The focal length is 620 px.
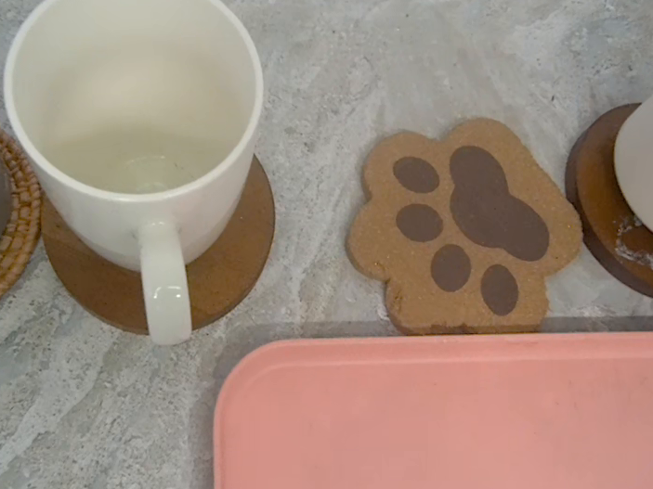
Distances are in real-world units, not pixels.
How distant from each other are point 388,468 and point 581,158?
0.604 ft

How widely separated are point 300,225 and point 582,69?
0.195 metres

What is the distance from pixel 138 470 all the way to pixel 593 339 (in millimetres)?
214

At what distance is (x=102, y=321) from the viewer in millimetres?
274

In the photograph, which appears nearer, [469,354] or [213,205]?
[213,205]

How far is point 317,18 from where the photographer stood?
351 mm

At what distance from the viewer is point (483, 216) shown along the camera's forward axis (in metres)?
0.322

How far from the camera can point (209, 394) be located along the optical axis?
0.896ft

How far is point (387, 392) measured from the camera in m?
0.285

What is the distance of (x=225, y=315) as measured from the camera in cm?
28.3

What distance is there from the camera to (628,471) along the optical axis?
295 mm

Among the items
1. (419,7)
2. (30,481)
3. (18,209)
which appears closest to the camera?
(30,481)

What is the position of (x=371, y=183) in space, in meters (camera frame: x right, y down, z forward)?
(0.021, -0.028, 0.317)

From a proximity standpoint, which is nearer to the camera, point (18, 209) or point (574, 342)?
point (18, 209)

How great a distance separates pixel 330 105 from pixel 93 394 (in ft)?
0.588

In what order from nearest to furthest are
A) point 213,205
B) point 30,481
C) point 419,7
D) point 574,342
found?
point 213,205, point 30,481, point 574,342, point 419,7

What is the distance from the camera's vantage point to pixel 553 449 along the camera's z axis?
0.291m

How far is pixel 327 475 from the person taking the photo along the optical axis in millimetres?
268

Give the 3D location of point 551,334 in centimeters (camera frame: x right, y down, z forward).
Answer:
(10.3, 4.0, 30.0)

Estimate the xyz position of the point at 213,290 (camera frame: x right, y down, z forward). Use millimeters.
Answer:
(-52, 20, 278)

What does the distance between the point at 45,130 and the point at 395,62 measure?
202mm

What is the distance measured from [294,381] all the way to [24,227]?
0.454ft
